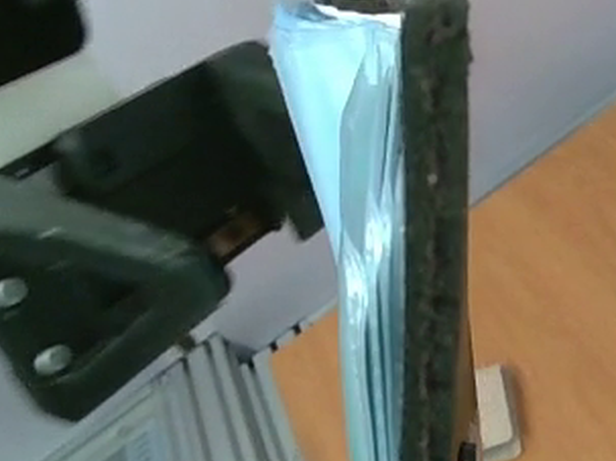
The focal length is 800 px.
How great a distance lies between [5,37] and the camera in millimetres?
231

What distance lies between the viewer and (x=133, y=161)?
24.8cm

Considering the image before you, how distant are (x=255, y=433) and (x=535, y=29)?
0.46 meters

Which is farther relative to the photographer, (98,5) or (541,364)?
(98,5)

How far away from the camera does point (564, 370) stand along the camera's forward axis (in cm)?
57.8

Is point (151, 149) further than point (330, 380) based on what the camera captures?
No

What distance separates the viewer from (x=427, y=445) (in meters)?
0.07

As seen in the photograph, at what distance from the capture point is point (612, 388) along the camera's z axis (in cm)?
54.4

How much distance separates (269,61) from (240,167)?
0.04m

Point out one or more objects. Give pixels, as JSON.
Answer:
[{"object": "black cover", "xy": [432, 248]}]

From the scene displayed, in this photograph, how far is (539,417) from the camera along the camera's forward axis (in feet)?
1.85

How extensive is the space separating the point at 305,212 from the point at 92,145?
7.4 centimetres

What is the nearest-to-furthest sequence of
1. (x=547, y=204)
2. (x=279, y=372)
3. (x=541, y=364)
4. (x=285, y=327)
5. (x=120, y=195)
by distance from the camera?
(x=120, y=195), (x=541, y=364), (x=547, y=204), (x=279, y=372), (x=285, y=327)

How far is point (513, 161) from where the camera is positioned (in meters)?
0.83

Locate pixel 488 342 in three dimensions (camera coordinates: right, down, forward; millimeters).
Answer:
(148, 91, 638)

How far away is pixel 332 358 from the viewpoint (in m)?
0.73

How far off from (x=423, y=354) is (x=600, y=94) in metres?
0.82

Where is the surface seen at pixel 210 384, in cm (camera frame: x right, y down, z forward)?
(-9.4, 15.3, 80.1)
